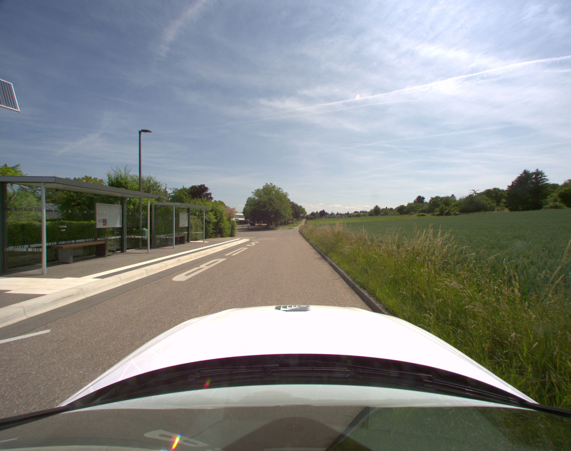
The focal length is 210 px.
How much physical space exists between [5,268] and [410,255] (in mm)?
9899

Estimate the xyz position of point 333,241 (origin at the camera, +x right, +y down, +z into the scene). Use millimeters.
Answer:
(1868, 724, 9084)

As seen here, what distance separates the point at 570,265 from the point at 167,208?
15.4 meters

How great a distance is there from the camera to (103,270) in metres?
6.30

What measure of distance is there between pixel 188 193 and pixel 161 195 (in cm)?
5542

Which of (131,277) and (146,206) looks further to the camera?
(146,206)

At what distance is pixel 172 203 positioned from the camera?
38.2 feet

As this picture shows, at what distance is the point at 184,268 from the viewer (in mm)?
7622

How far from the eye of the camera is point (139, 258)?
332 inches

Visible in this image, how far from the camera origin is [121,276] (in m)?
5.67

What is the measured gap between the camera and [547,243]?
4252mm

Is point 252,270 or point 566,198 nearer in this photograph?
point 252,270

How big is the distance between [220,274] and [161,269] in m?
2.32

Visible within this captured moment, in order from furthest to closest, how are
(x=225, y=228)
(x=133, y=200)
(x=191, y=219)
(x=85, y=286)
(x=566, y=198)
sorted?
(x=566, y=198) > (x=225, y=228) > (x=191, y=219) > (x=133, y=200) > (x=85, y=286)

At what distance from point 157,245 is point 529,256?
1477 centimetres

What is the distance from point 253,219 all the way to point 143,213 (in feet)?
197

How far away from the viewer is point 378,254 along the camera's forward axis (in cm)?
539

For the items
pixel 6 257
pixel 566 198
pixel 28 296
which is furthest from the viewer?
pixel 566 198

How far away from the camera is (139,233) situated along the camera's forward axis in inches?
433

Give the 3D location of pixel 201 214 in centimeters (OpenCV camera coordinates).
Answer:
(-781, -89, 1897)

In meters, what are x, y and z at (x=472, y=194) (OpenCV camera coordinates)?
(67.11, -10.70, 78.44)

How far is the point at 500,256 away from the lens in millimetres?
3188

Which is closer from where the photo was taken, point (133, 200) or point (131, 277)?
point (131, 277)
